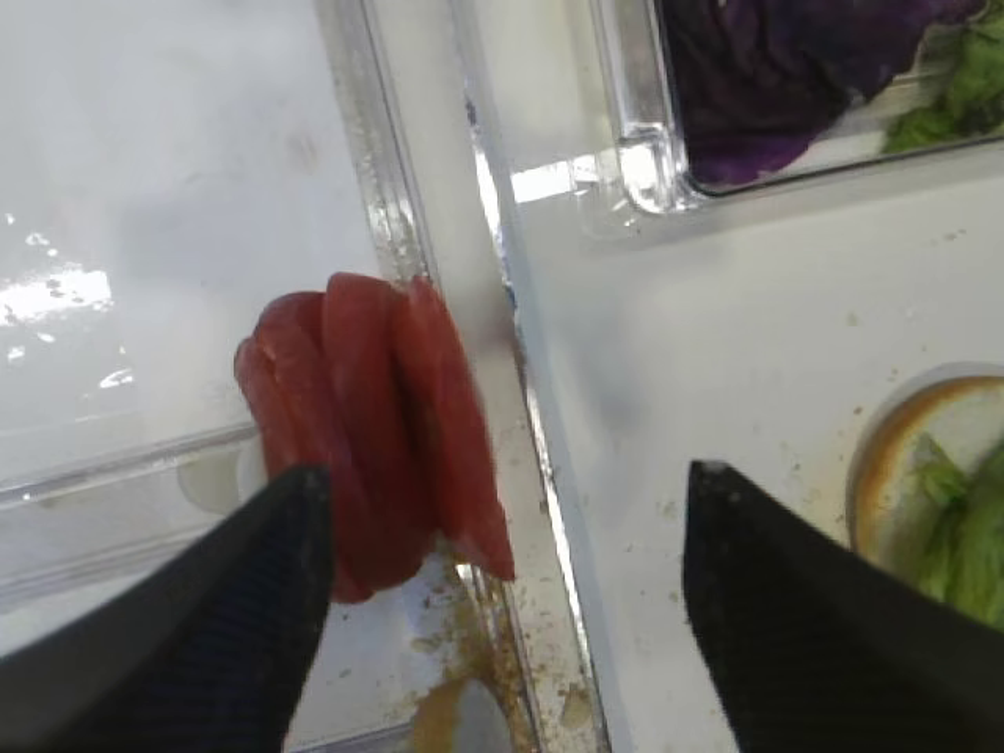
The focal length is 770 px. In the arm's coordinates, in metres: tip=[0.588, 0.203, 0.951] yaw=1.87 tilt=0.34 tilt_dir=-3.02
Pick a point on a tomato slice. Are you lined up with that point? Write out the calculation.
Tomato slice: pixel (356, 301)
Where the gripper would land: (490, 450)
Gap right in the picture ≈ -0.032 m
Gap up in the picture ≈ 0.035 m
Picture right, in the arm's axes = (cos(yaw), sin(yaw)) = (cos(1.87), sin(1.87)) = (-0.295, 0.956)
Picture up, in the arm's axes = (-sin(yaw), cos(yaw)) = (-0.956, -0.295)
Move = gap right · picture right + gap up · picture up = -0.032 · (-0.295, 0.956) + 0.035 · (-0.956, -0.295) = (-0.024, -0.041) m
New position = tip + move = (0.588, 0.203) + (-0.024, -0.041) = (0.564, 0.162) m
Distance to move = √((-0.024)² + (-0.041)²) = 0.048 m
Lined up (within 0.02 m)? 0.048 ≥ 0.02, so no
